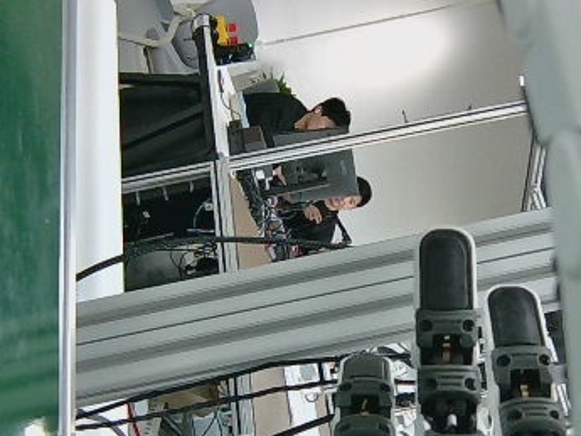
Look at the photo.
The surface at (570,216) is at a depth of 7.8 centimetres.
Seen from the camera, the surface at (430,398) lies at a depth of 21.0 centimetres.
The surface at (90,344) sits 49.5 centimetres from the camera.
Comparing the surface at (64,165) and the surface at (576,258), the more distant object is the surface at (64,165).
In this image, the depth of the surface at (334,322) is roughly 47.7 centimetres.
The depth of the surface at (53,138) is 38.6 centimetres.
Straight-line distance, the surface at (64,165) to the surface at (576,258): 34.7 centimetres.
